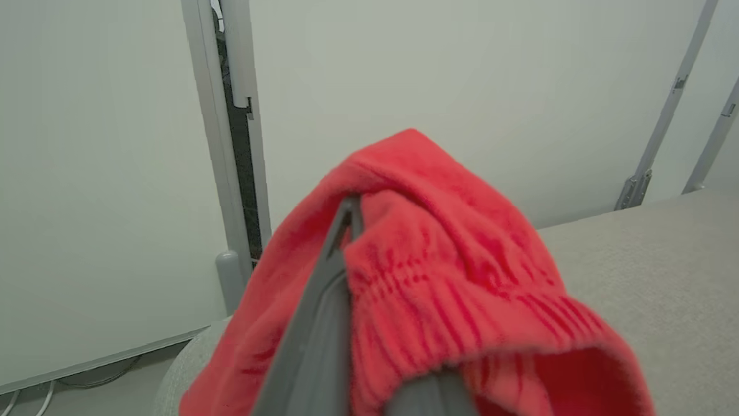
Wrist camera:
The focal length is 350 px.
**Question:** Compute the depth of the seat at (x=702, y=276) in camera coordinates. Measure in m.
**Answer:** Roughly 0.417 m.

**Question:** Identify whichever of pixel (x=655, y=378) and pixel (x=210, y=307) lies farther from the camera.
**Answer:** Pixel (x=210, y=307).

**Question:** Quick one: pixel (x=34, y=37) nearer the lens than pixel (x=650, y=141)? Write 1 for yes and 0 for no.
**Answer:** 1

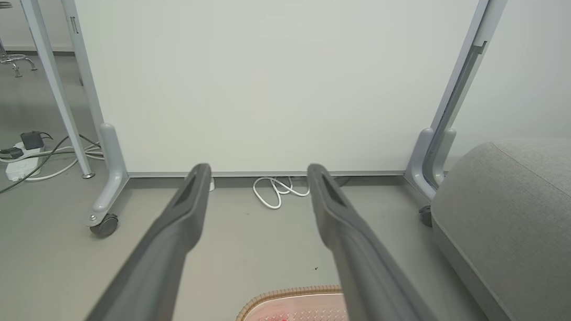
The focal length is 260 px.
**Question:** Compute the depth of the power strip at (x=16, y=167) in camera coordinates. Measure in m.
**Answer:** Roughly 0.802 m.

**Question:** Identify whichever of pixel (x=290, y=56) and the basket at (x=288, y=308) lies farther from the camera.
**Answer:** Pixel (x=290, y=56).

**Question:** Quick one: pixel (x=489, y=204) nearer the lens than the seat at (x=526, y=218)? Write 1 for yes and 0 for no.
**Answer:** 0

